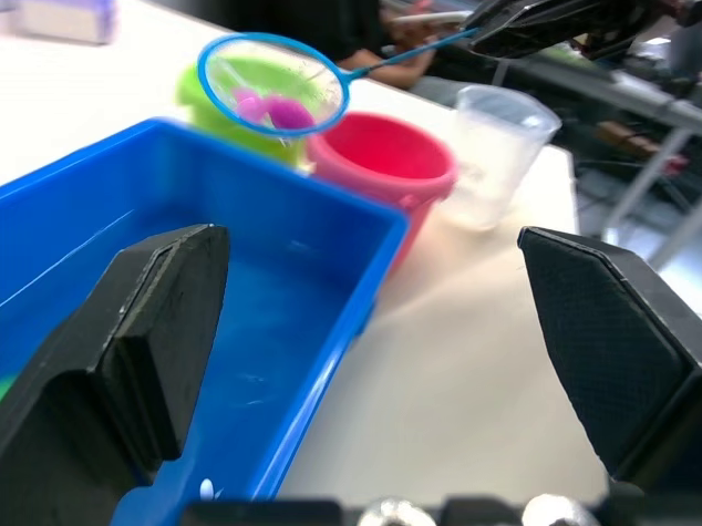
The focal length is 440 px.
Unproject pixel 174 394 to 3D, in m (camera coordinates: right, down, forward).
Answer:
(-0.027, 0.020, 0.066)

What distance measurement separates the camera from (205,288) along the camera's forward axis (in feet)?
0.268

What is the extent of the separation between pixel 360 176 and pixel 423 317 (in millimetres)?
116

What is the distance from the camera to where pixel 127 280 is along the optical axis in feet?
0.211

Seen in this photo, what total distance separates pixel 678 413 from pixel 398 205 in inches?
9.72

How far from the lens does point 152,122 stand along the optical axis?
289mm

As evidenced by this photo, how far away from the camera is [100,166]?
10.36 inches

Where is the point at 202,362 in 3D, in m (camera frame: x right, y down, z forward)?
(-0.027, 0.018, 0.080)

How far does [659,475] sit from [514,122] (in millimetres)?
418

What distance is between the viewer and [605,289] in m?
0.069

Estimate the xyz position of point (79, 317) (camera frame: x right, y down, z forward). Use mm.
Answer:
(-37, 7, 59)

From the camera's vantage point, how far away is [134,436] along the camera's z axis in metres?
0.061

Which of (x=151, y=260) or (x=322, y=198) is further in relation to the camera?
(x=322, y=198)

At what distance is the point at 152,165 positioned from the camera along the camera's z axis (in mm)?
301

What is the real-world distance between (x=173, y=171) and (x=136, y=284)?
0.272 metres

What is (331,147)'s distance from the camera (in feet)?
1.103

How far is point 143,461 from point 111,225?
0.857 ft

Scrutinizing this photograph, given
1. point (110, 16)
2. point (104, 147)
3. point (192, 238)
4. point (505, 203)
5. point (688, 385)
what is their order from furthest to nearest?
point (110, 16) > point (505, 203) > point (104, 147) > point (192, 238) > point (688, 385)

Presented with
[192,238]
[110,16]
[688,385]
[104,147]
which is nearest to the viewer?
[688,385]

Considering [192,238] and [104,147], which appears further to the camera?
[104,147]

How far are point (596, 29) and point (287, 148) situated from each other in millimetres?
213

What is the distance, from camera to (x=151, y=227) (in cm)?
31.2
